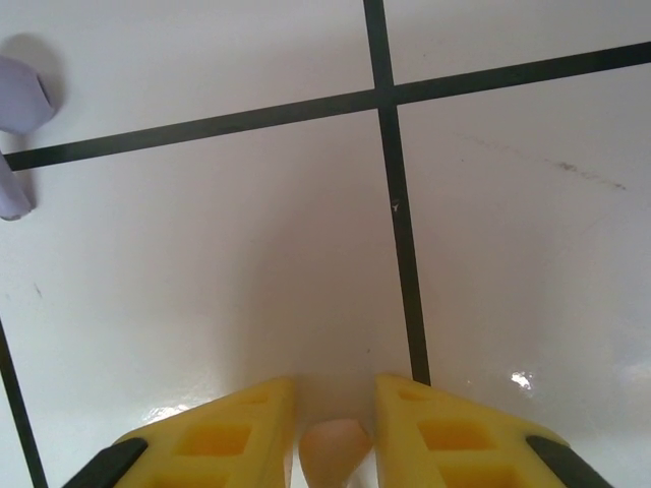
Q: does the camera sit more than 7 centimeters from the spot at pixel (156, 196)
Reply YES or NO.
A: YES
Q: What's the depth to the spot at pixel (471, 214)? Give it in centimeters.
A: around 8.5 centimeters
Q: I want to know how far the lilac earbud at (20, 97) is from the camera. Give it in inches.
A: around 3.2 inches
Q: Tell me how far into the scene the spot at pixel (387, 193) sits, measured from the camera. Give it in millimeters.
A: around 85 millimeters
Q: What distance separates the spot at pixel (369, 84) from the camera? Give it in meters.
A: around 0.082 meters
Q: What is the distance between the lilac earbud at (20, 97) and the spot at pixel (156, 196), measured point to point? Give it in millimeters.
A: around 32 millimeters
